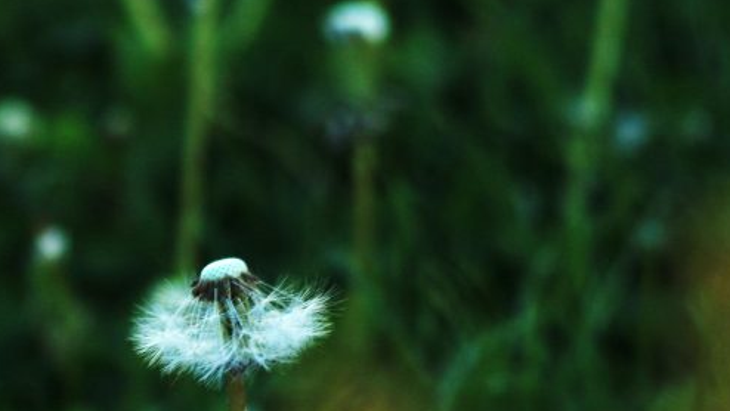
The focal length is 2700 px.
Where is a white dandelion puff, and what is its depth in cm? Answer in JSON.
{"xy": [226, 323], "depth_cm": 53.0}
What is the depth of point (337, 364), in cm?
81.5
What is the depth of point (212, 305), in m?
0.529
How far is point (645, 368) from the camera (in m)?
0.826
